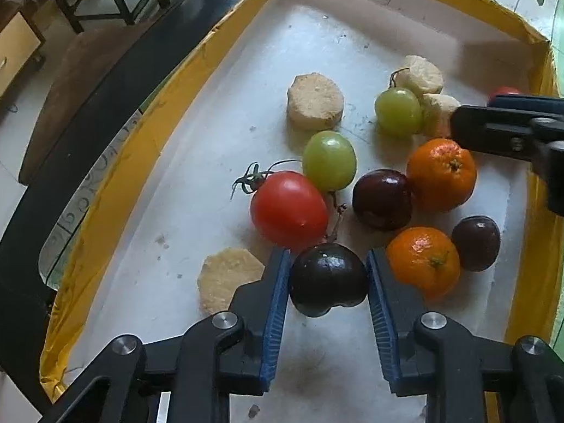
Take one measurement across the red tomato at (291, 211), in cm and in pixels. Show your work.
Real span ≈ 3.0 cm
Endpoints: (265, 237), (315, 188)
Span in pixels = √((315 - 265)² + (237 - 188)²) = 70 px
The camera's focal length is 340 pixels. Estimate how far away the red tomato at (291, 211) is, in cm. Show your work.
Distance = focal length · real span / span in pixels = 340 · 3.0 / 70 = 14.6 cm
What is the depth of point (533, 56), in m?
0.19
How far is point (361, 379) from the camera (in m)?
0.14
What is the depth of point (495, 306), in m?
0.15
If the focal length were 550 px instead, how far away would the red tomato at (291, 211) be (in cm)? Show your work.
Distance = focal length · real span / span in pixels = 550 · 3.0 / 70 = 23.6 cm
